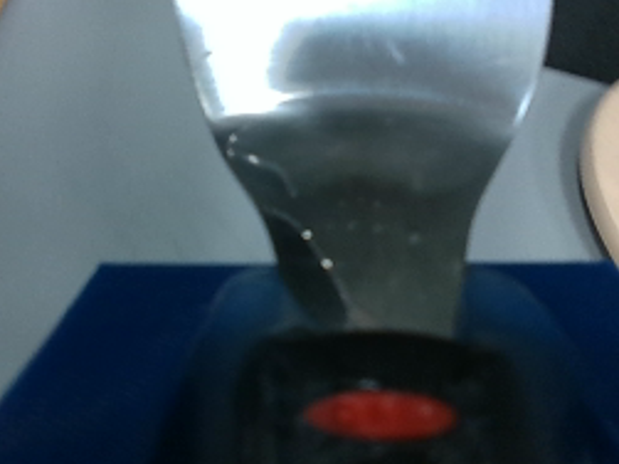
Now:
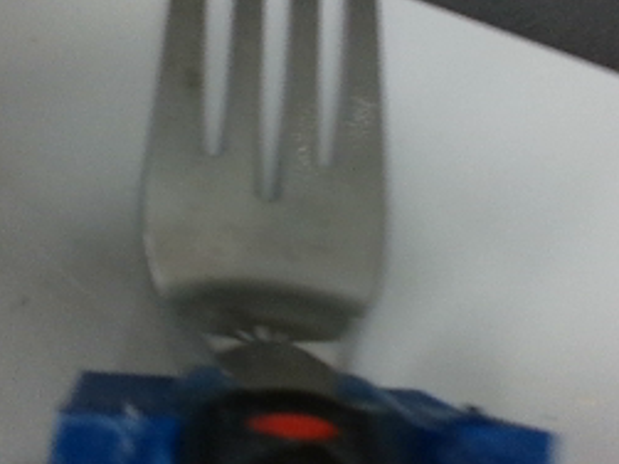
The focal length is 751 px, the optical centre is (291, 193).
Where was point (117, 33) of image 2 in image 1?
[162, 42]
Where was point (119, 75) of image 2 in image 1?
[166, 66]
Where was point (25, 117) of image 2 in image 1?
[115, 92]
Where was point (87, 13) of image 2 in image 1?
[144, 32]
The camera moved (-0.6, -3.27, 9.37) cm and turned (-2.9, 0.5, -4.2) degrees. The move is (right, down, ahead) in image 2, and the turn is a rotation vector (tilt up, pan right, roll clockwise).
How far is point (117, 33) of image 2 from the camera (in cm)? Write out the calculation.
Same point in image 1: (162, 42)
Lens distortion: small
Without the rotation = (162, 42) rotated by (2.9, -0.5, 4.2) degrees = (167, -8)
Disparity in x = 167 − 117 = 50 px
Pixels from centre = 167 − 291 = -124 px
Depth = (focal length × move right − pixels from centre × move ahead) / disparity = (751 × (-0.6) − (-124) × 9.37) / 50 = (-450.6 − (-1161.88)) / 50 = 711.28 / 50 = 14.2 cm
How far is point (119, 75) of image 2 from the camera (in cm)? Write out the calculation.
Same point in image 1: (166, 66)
Lens distortion: small
Without the rotation = (166, 66) rotated by (2.9, -0.5, 4.2) degrees = (169, 17)
Disparity in y = 17 − 75 = -58 px
Pixels from centre = 17 − 193 = -176 px
Depth = (focal length × move down − pixels from centre × move ahead) / disparity = (751 × (-3.27) − (-176) × 9.37) / (-58) = (-2455.77 − (-1649.12)) / (-58) = -806.65 / (-58) = 13.9 cm
